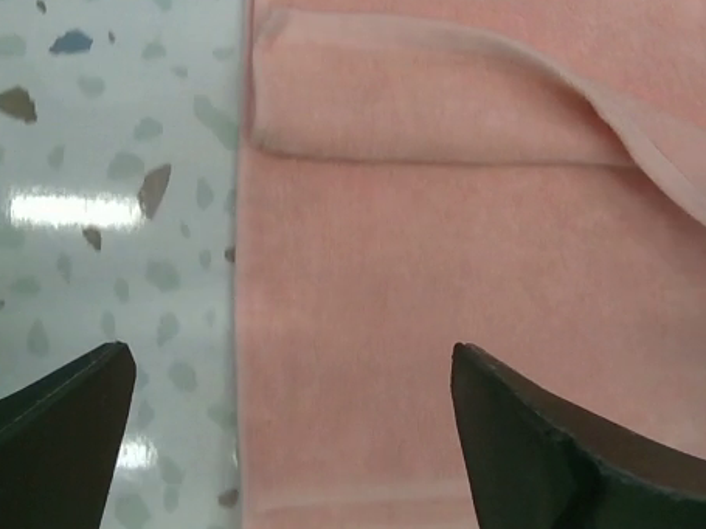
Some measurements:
Q: For this image, determine the depth of pixel (30, 311). Measure in cm.
A: 27.4
Q: How far apart are pixel (169, 152) and pixel (30, 311) in real space, point to point in cm?
A: 9.9
Q: How far away does pixel (447, 293) sit from the point where this was shot in cm?
A: 31.9
Q: Would you say pixel (169, 152) or pixel (609, 497) is farther from the camera?
A: pixel (169, 152)
